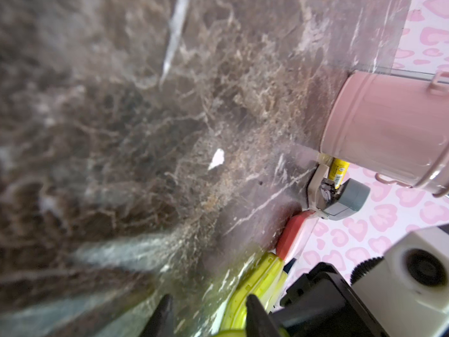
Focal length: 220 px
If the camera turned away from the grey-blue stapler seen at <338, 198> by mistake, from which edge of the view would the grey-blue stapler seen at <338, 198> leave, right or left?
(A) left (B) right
B
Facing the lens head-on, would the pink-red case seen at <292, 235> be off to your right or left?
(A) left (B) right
A
